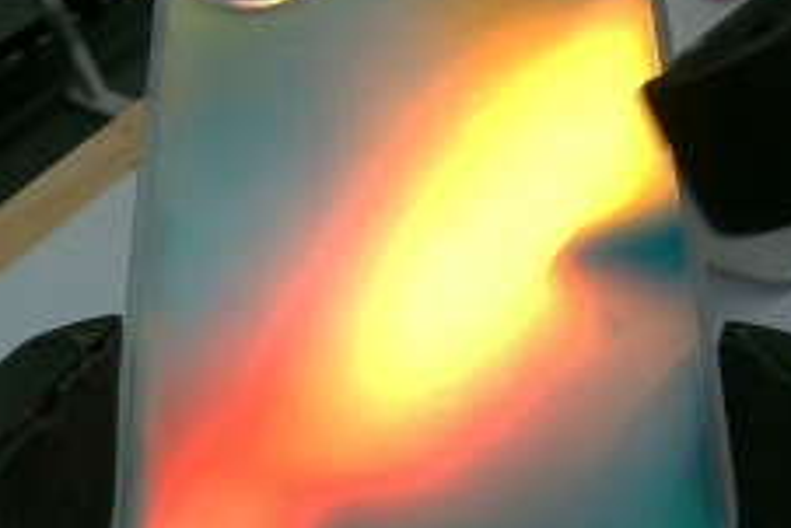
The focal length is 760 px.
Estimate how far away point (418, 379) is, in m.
0.083
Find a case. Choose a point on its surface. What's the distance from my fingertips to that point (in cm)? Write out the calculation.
Where the fingertips would meet: pixel (411, 390), depth ≈ 11.4 cm
Case: pixel (428, 358), depth ≈ 8.4 cm
Ahead = object depth − fingertip depth = 8.4 − 11.4 = -3.0 cm
Right of the fingertips ≈ -0.1 cm
Down from the fingertips ≈ -0.5 cm
Total distance = √(ahead² + right² + down²) = √((-3.0)² + (-0.1)² + (-0.5)²) = 3.0 cm
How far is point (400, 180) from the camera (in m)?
0.090
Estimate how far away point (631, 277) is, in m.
0.087
